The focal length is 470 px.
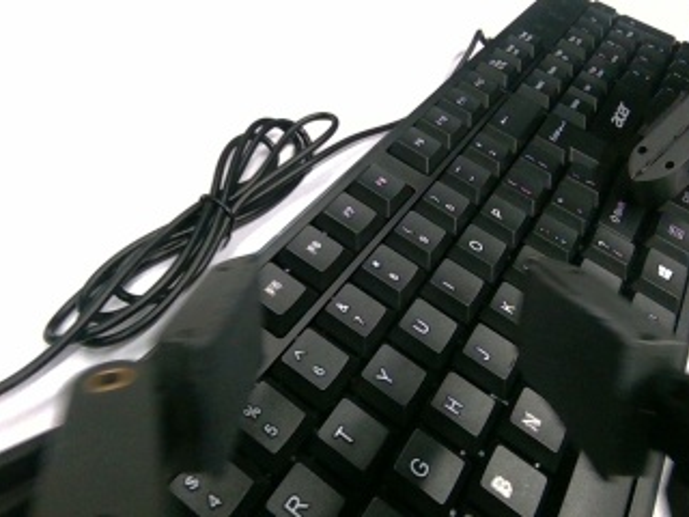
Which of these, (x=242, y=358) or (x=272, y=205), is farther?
(x=272, y=205)

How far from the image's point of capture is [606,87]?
229mm

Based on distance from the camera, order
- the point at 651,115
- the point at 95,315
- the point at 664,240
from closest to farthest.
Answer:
the point at 95,315
the point at 664,240
the point at 651,115

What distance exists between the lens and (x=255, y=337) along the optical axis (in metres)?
0.09

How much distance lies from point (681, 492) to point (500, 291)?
0.285 ft

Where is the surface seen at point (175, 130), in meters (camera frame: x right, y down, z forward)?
(-0.072, -0.055, 0.200)

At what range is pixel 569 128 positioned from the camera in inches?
7.96

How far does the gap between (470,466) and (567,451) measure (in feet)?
0.09

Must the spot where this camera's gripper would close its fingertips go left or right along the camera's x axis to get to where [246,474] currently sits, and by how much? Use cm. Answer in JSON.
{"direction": "left", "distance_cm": 3.4}

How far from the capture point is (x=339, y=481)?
0.11 metres

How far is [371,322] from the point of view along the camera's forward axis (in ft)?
0.43

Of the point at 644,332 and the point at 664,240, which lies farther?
the point at 664,240

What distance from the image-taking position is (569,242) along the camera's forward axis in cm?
16.2

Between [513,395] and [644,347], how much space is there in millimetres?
68

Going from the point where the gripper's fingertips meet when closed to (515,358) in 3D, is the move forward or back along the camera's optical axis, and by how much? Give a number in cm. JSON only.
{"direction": "forward", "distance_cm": 2.0}

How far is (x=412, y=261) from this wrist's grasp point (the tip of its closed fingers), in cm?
4.0

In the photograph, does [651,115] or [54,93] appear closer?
[54,93]

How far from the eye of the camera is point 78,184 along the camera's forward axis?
0.18 meters

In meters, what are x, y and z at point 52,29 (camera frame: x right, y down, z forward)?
(-0.146, -0.115, 0.233)

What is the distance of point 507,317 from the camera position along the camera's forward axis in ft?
0.46

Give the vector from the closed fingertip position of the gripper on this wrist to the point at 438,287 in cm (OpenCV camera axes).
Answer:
(1.7, 0.2, 3.0)

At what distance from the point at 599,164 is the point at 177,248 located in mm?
169

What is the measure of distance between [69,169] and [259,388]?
4.94 inches

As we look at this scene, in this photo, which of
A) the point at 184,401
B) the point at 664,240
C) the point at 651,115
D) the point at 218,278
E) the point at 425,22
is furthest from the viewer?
the point at 425,22

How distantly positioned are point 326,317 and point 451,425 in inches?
1.72

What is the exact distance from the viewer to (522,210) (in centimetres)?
16.8

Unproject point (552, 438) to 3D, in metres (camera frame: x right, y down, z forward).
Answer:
(0.054, 0.047, 0.120)
